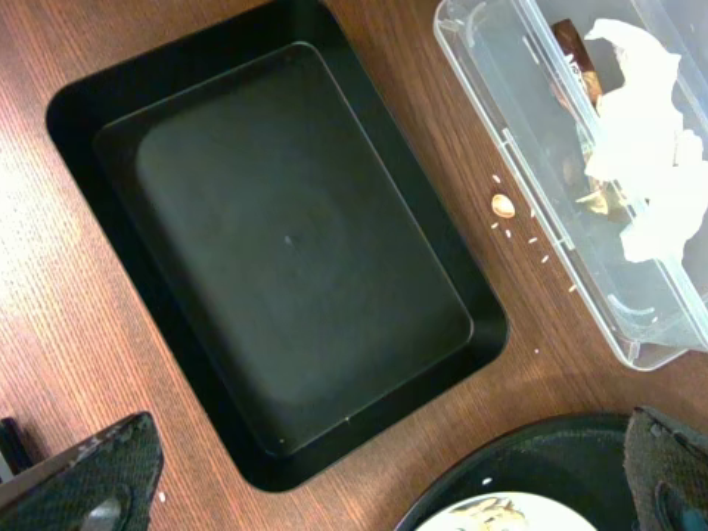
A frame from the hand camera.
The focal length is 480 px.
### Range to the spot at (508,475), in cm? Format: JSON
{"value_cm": 32.7}

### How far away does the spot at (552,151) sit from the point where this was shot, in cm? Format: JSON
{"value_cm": 35.8}

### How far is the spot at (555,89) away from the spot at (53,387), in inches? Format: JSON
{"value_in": 14.2}

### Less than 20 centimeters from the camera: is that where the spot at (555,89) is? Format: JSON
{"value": false}

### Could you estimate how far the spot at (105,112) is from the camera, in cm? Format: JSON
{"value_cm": 32.6}

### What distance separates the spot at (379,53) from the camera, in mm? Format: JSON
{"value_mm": 360}

